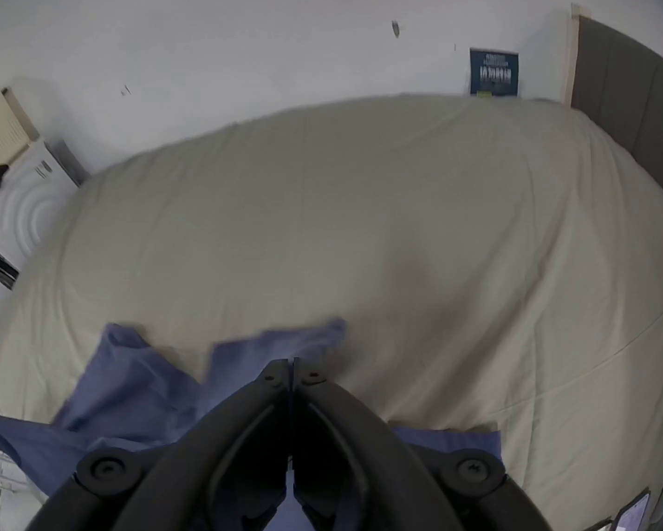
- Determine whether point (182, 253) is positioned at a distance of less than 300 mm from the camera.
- No.
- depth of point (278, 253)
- About 14 in.
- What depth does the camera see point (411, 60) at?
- About 24 in.
